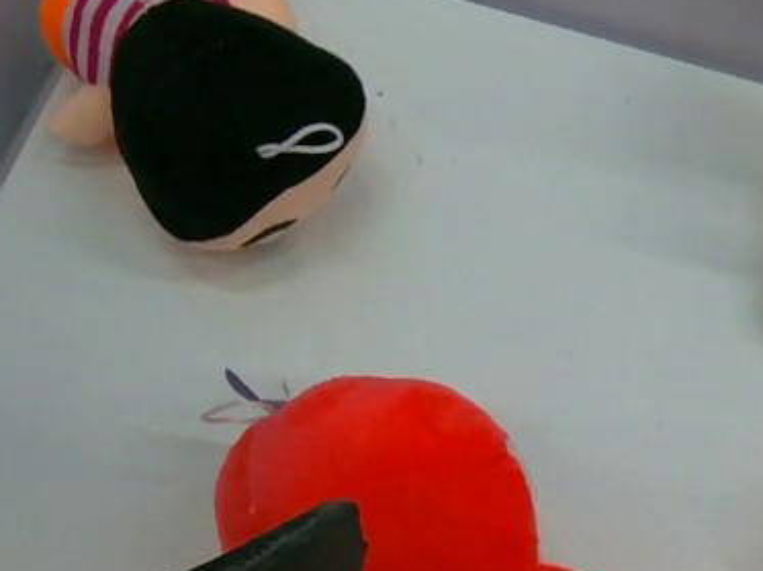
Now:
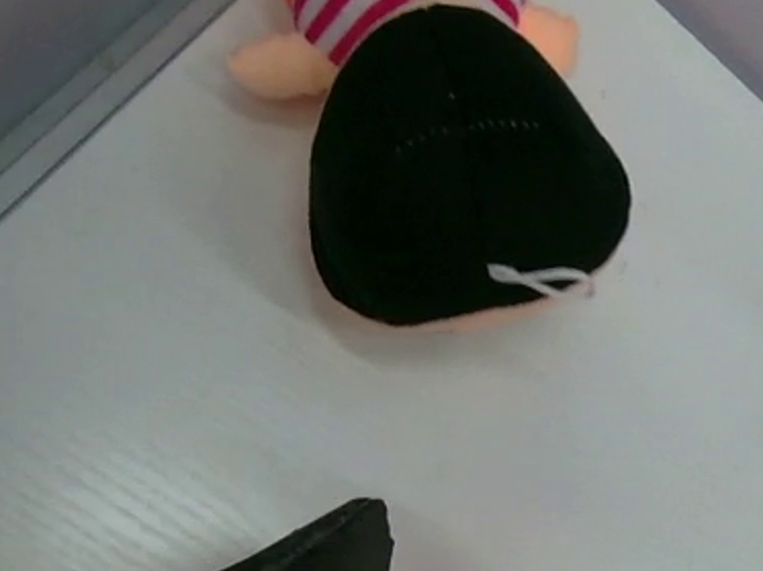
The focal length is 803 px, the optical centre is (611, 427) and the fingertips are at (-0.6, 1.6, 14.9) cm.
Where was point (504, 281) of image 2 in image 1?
[271, 155]
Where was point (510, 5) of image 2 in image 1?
out of view
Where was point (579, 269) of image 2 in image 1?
[325, 122]
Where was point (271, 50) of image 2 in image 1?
[71, 104]
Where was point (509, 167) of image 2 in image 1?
[233, 72]
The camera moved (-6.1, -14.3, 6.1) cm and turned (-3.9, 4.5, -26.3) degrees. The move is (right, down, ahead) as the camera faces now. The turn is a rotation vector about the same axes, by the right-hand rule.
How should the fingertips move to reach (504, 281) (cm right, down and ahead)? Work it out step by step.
In image 1: (271, 155)
Lens distortion: small
Corrected for the turn = (271, 155) rotated by (3.9, -4.5, 26.3) degrees = (365, -62)
Disparity in y = -62 - 281 = -343 px
Pixels from centre = -62 - 427 = -489 px
Depth = (focal length * move down - pixels from centre * move ahead) / disparity = (803 * (-14.3) - (-489) * 6.1) / (-343) = (-11482.9 - (-2982.9)) / (-343) = -8500 / (-343) = 24.8 cm
Right of the camera = (x - centre x) * depth / focal length = (504 - 611) * 24.8 / 803 = -3.3 cm
Down from the camera = (y - centre y) * depth / focal length = (281 - 427) * 24.8 / 803 = -4.5 cm
Offset = (right, down, depth) - fingertips = (-3.3, -4.5, 24.8) - (-0.6, 1.6, 14.9) = (-2.7, -6.1, 9.9) cm
Between the fingers? no
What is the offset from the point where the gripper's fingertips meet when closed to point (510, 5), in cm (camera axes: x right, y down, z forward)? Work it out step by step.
In image 1: out of view, so can't triangulate
Depth by eye ~ 27.8 cm
Right of the camera = (x - centre x) * depth / focal length = (510 - 611) * 27.8 / 803 = -3.5 cm
Down from the camera = (y - centre y) * depth / focal length = (5 - 427) * 27.8 / 803 = -14.6 cm
Offset = (right, down, depth) - fingertips = (-3.5, -14.6, 27.8) - (-0.6, 1.6, 14.9) = (-2.9, -16.2, 12.9) cm
Between the fingers? no
